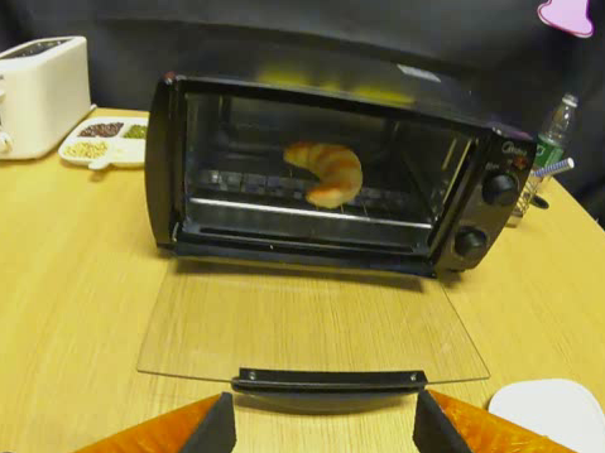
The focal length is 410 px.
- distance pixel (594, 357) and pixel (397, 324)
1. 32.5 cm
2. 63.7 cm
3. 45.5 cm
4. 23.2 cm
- 4. 23.2 cm
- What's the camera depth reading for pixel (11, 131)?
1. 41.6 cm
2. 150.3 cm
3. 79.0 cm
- 1. 41.6 cm
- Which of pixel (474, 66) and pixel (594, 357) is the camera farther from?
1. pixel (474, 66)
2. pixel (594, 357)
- 1. pixel (474, 66)
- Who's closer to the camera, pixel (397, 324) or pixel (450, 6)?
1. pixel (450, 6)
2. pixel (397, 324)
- 2. pixel (397, 324)
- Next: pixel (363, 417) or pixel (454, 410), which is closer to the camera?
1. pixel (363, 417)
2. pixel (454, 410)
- 2. pixel (454, 410)
